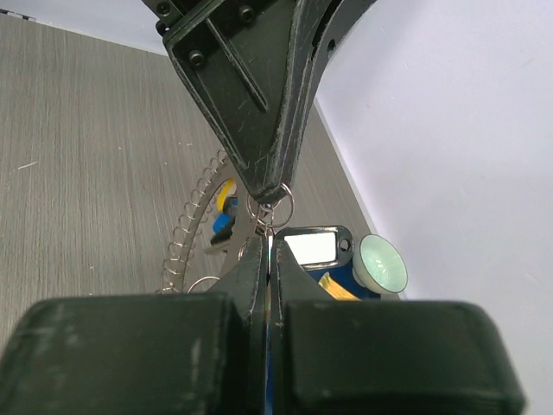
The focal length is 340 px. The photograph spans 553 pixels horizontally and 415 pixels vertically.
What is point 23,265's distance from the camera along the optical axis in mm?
386

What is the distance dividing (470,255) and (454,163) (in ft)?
0.546

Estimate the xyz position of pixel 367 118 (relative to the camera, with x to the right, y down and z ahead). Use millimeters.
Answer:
(210, -208, 791)

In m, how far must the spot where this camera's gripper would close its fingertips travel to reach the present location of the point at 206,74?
0.085

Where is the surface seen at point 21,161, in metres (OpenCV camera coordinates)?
(-0.344, -0.061, 0.448)

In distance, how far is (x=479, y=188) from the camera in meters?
0.577

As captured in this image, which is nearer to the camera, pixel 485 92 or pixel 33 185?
pixel 33 185

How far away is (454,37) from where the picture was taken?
61.9 centimetres

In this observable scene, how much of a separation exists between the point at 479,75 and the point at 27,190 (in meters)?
0.718

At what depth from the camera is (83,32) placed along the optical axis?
0.637 metres

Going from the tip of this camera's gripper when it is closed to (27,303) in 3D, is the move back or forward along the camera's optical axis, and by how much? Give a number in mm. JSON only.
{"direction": "forward", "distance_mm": 219}

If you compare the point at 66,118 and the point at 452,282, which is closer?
the point at 66,118

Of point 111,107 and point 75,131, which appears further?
point 111,107

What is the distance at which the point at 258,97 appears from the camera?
0.144 meters

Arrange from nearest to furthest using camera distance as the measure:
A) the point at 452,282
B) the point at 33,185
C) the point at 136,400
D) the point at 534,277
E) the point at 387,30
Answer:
the point at 136,400 → the point at 33,185 → the point at 534,277 → the point at 452,282 → the point at 387,30

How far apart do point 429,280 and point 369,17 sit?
1.992 feet

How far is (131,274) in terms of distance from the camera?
439 mm

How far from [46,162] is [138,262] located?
0.192 metres

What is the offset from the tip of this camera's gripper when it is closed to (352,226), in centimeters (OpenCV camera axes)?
(15.7, 2.3, 55.6)

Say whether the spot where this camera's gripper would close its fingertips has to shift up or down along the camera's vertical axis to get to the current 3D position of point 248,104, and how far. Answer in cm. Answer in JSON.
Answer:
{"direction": "up", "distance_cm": 6.3}

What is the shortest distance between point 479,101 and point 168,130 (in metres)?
0.546

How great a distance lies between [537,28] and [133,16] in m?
0.723

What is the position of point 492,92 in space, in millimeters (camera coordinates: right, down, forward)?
(359, -193, 562)

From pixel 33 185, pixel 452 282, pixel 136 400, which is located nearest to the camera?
pixel 136 400

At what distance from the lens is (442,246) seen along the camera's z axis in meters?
0.629

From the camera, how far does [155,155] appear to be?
0.559 metres

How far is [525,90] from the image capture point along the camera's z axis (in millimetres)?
521
